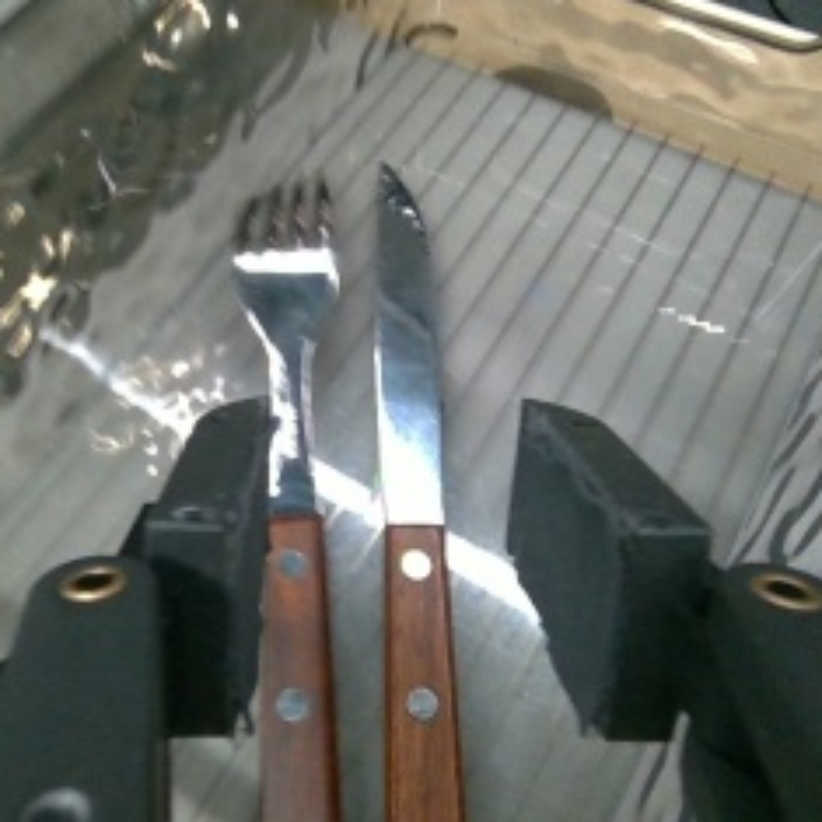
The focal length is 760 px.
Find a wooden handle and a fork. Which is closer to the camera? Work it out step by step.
Wooden handle: at (424, 746), depth ≈ 14.6 cm
Fork: at (285, 253), depth ≈ 20.1 cm
Comparison: 14.6 < 20.1
Answer: wooden handle
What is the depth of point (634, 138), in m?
0.223
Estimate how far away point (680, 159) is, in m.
0.219
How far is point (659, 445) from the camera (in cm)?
18.0
